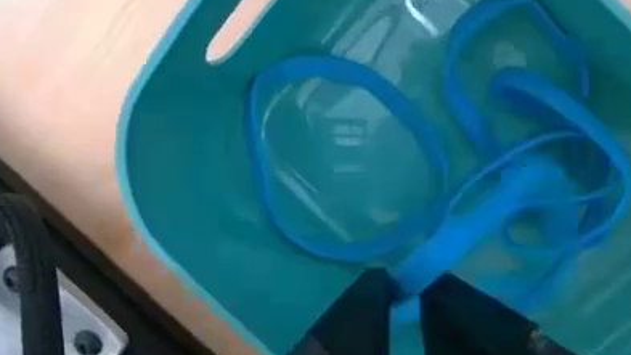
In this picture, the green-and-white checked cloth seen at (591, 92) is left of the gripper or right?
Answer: not visible
